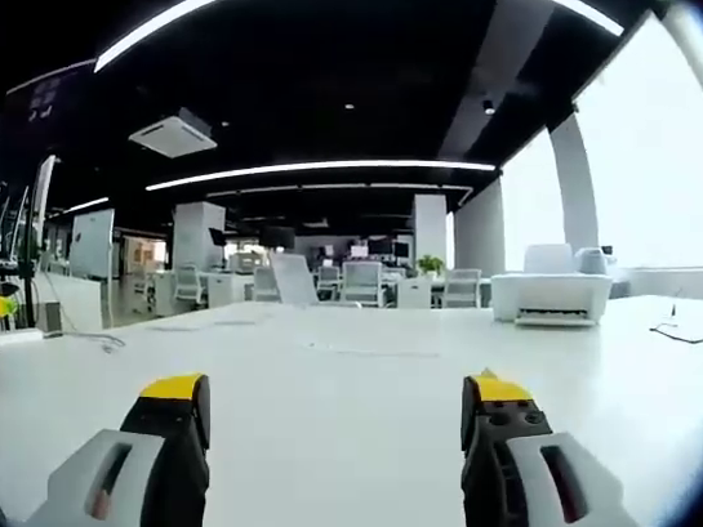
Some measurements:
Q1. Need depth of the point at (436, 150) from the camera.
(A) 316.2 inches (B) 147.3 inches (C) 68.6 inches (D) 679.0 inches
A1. B

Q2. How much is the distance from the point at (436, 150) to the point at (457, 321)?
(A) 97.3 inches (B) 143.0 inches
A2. B

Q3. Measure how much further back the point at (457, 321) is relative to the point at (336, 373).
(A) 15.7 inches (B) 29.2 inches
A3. A

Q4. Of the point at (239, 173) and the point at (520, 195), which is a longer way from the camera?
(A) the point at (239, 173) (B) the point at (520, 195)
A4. A

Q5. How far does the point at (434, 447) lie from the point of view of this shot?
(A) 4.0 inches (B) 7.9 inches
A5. B

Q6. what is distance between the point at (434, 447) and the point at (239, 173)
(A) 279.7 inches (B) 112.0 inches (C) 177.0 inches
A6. C

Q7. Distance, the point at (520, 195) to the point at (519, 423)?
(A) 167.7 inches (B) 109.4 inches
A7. A

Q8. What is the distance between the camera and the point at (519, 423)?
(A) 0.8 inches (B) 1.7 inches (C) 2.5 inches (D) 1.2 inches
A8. C

